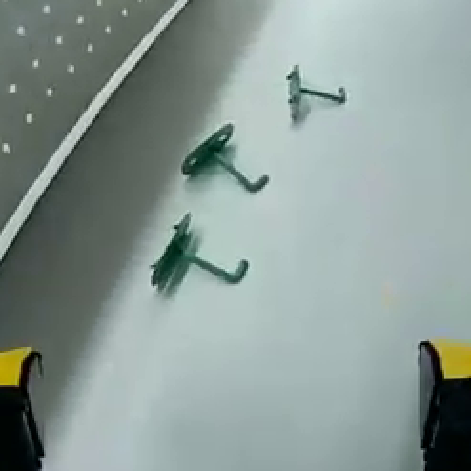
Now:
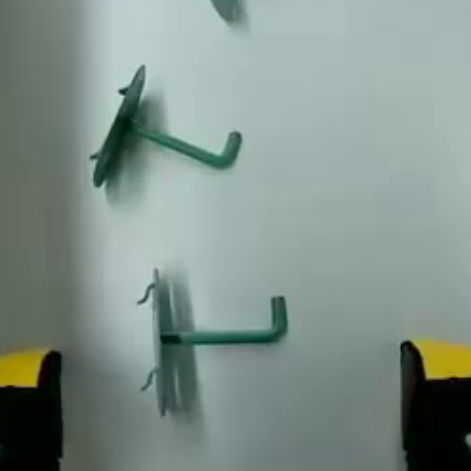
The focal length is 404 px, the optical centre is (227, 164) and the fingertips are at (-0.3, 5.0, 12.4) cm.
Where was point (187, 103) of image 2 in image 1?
[250, 157]
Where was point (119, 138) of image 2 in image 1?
[205, 156]
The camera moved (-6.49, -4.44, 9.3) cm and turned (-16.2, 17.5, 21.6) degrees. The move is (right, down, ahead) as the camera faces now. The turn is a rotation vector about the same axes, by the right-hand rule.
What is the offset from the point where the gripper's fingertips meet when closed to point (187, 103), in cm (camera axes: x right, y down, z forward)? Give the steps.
Same point in image 1: (250, 157)
Lens distortion: small
Without the rotation = (250, 157) rotated by (16.2, -17.5, -21.6) degrees = (97, 55)
Disparity in x = 97 − 187 = -90 px
Pixels from centre = 97 − 227 = -130 px
Depth = (focal length × move right − pixels from centre × move ahead) / disparity = (404 × (-6.49) − (-130) × 9.3) / (-90) = (-2621.96 − (-1209)) / (-90) = -1412.96 / (-90) = 15.7 cm
Right of the camera = (x − centre x) × depth / focal length = (187 − 227) × 15.7 / 404 = -1.6 cm
Down from the camera = (y − centre y) × depth / focal length = (103 − 164) × 15.7 / 404 = -2.4 cm
Offset = (right, down, depth) − fingertips = (-1.6, -2.4, 15.7) − (-0.3, 5.0, 12.4) = (-1.3, -7.4, 3.3) cm
Would closing now pinch that exact spot? no
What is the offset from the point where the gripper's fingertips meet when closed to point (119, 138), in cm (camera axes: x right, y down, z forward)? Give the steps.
Same point in image 1: (205, 156)
Lens distortion: small
Without the rotation = (205, 156) rotated by (16.2, -17.5, -21.6) degrees = (49, 70)
Disparity in x = 49 − 119 = -70 px
Pixels from centre = 49 − 227 = -178 px
Depth = (focal length × move right − pixels from centre × move ahead) / disparity = (404 × (-6.49) − (-178) × 9.3) / (-70) = (-2621.96 − (-1655.4)) / (-70) = -966.56 / (-70) = 13.8 cm
Right of the camera = (x − centre x) × depth / focal length = (119 − 227) × 13.8 / 404 = -3.7 cm
Down from the camera = (y − centre y) × depth / focal length = (138 − 164) × 13.8 / 404 = -0.9 cm
Offset = (right, down, depth) − fingertips = (-3.7, -0.9, 13.8) − (-0.3, 5.0, 12.4) = (-3.4, -5.9, 1.4) cm
Would closing now pinch that exact spot? no
